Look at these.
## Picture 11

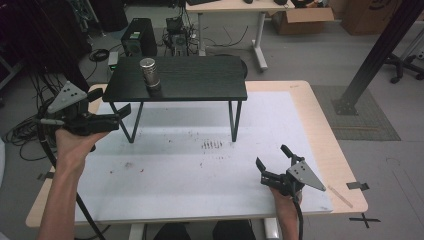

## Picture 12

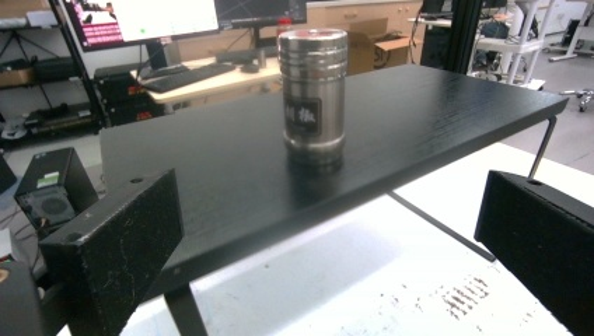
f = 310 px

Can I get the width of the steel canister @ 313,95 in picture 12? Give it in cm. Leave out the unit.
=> 3.7
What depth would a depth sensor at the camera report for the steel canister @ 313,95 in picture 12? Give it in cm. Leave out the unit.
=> 17.6
